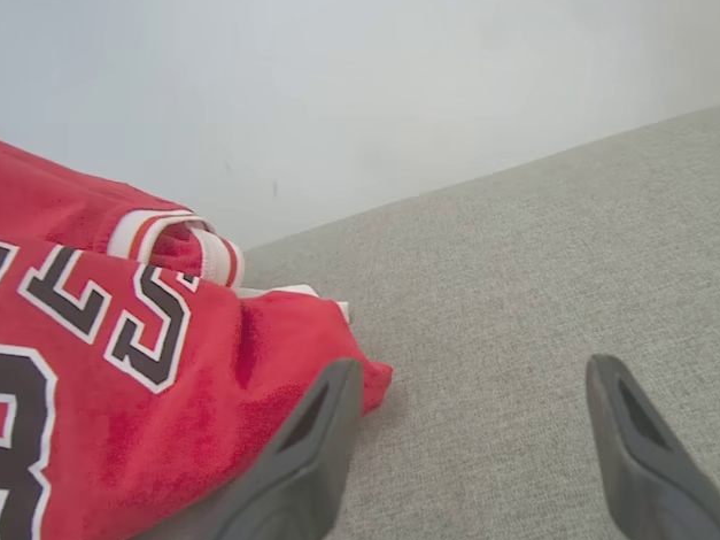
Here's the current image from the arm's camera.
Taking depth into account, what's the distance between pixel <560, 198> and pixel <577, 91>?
They're about 276 millimeters apart.
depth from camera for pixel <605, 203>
318 millimeters or so.
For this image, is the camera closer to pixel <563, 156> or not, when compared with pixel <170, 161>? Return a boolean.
true
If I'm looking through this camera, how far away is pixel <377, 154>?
Looks like 613 millimeters.
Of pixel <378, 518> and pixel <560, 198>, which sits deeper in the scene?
Pixel <560, 198>.
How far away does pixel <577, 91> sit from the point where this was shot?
Approximately 566 millimeters.
